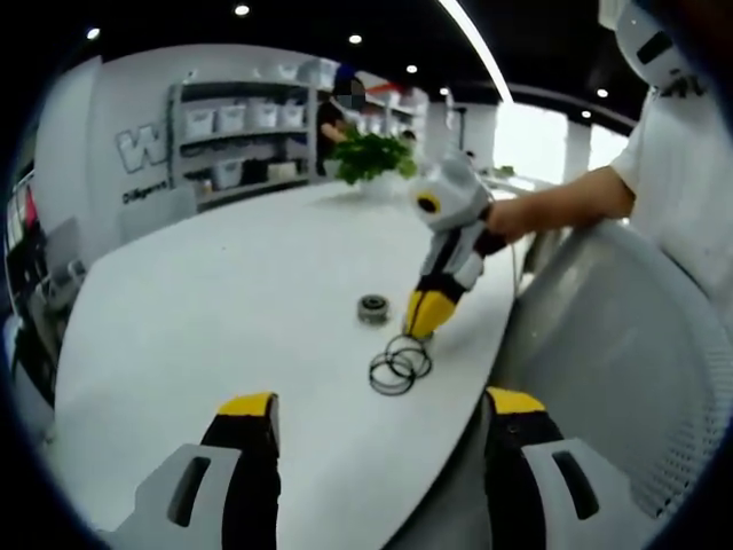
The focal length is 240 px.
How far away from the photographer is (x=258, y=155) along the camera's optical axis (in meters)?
2.287

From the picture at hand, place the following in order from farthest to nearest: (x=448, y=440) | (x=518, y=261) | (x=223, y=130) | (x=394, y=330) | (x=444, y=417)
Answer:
(x=223, y=130) → (x=518, y=261) → (x=394, y=330) → (x=444, y=417) → (x=448, y=440)

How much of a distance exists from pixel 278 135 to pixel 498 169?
3409mm

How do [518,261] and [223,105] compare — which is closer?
[518,261]

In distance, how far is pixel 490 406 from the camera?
0.085 metres

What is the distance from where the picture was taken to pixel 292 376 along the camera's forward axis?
0.741ft

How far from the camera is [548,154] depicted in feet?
11.101

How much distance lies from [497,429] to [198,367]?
0.965ft

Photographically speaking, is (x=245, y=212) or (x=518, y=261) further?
(x=245, y=212)

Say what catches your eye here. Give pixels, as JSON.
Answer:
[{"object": "rings", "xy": [399, 364]}]

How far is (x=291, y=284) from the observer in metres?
0.378

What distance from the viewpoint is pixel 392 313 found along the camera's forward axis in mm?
322

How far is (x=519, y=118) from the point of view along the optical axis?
3.432m

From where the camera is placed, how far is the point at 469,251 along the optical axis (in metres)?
0.218

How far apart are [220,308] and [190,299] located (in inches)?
3.24

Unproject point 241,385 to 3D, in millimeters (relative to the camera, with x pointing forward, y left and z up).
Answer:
(207, 138, -108)

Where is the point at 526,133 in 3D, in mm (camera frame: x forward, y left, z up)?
(3489, -3021, 2950)

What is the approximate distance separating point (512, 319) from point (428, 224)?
22.0 centimetres
